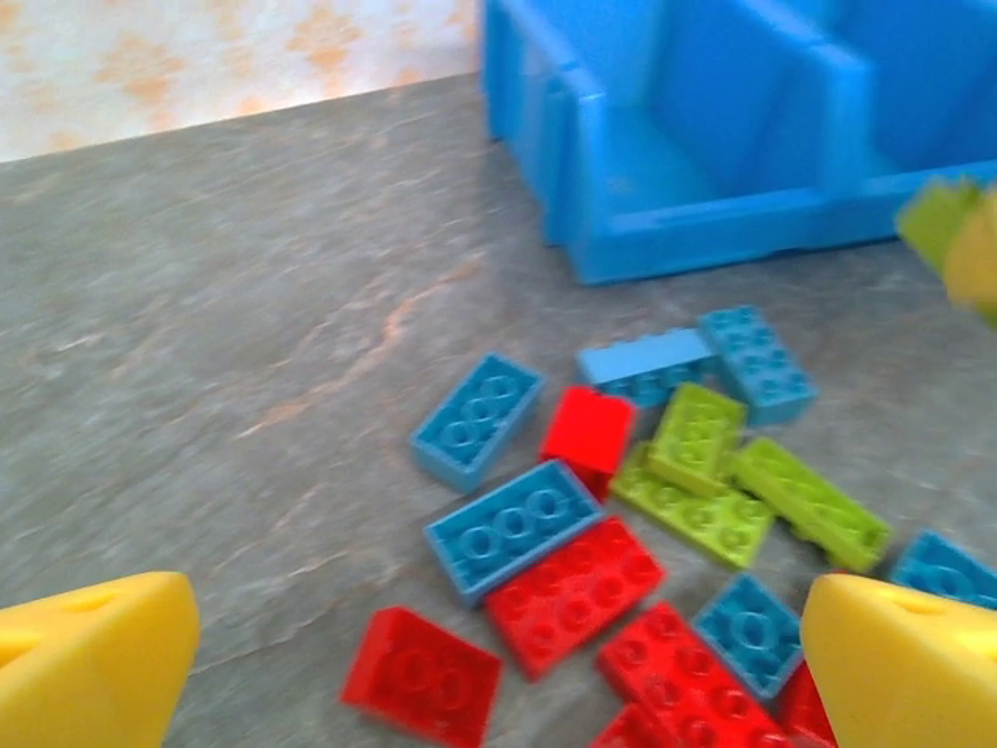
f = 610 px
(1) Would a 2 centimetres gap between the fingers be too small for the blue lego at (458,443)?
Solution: Yes
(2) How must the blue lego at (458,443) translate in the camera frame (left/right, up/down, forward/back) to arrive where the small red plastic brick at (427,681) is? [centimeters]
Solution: Left: 0.7 centimetres, down: 7.2 centimetres and back: 7.2 centimetres
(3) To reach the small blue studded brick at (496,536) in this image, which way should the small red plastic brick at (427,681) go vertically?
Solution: Up
